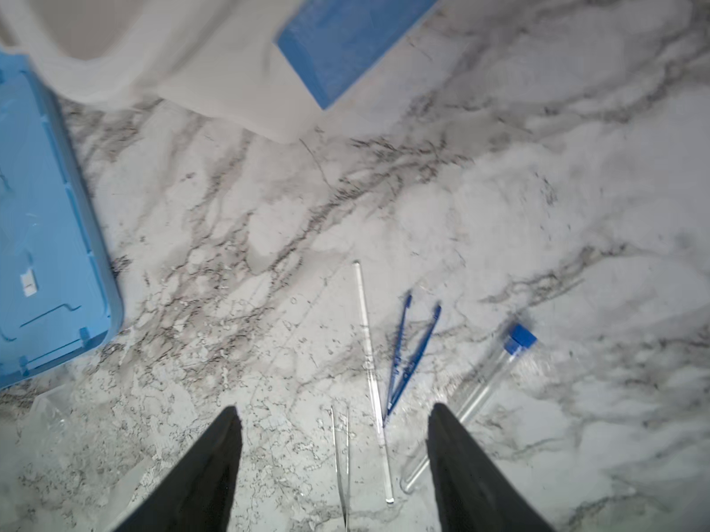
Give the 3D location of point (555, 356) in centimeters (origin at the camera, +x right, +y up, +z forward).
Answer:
(14.6, -6.2, 23.7)

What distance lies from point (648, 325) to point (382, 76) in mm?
253

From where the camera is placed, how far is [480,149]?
230mm

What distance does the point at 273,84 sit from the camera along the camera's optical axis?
15.9 centimetres

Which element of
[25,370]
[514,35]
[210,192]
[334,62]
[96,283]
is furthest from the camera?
[25,370]

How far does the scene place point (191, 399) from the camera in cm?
29.9

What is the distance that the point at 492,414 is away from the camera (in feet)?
0.814

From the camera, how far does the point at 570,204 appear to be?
0.224 metres

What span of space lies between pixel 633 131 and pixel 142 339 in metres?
0.452

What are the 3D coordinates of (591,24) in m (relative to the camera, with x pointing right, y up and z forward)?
(0.158, 0.153, 0.211)

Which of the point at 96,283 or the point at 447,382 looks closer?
the point at 447,382

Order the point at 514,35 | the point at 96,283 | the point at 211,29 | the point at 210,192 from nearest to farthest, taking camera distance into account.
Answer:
the point at 211,29 < the point at 514,35 < the point at 210,192 < the point at 96,283

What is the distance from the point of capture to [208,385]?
29.3 cm

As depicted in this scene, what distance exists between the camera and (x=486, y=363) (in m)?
0.245

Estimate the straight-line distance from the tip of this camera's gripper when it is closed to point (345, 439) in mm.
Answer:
202

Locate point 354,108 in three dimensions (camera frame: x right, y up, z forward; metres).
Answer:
(-0.002, 0.122, 0.243)

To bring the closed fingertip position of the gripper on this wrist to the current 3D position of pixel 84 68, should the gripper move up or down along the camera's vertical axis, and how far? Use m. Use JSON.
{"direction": "up", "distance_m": 0.110}

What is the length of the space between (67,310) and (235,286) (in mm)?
215

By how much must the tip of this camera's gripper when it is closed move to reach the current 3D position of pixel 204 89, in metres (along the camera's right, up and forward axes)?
(-0.059, 0.123, 0.032)

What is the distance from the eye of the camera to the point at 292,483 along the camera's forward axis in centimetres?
28.6

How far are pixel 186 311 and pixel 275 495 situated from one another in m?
0.190

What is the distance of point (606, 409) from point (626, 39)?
23.7 cm

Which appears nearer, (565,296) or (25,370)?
(565,296)

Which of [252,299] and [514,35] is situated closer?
[514,35]

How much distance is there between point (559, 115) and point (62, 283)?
49.7cm

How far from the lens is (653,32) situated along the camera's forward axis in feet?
0.678

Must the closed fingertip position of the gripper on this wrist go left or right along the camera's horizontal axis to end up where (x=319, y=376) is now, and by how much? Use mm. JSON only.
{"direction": "left", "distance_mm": 24}
